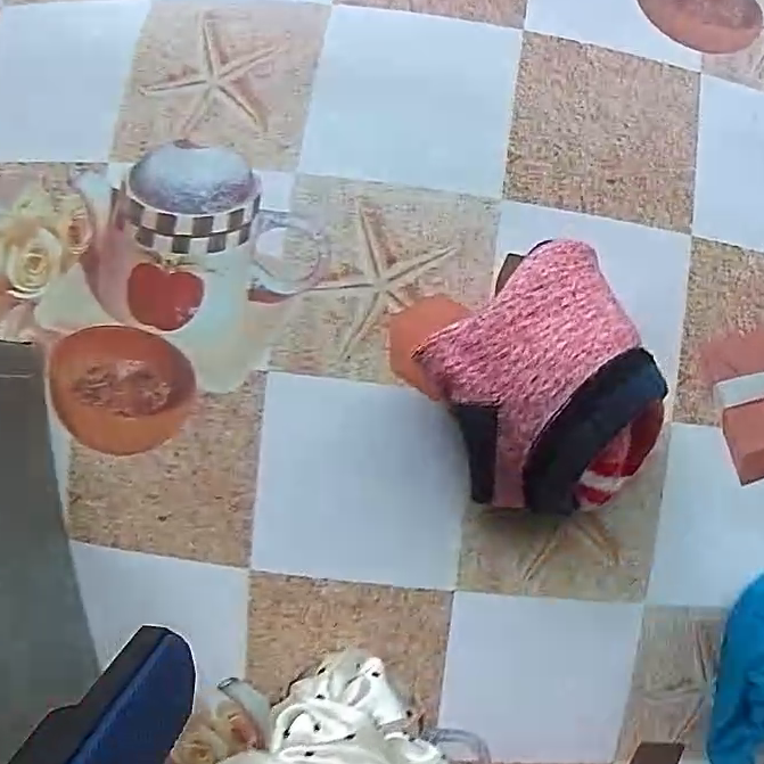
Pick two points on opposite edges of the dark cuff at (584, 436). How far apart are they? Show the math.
Actual size: about 5.4 cm
Edge pixels: (527, 508), (650, 355)
Size in the image = sqrt((650 - 527)^2 + (508 - 355)^2) = 196 px
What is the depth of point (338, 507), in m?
0.212
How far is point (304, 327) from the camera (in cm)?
20.6
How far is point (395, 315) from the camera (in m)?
0.210
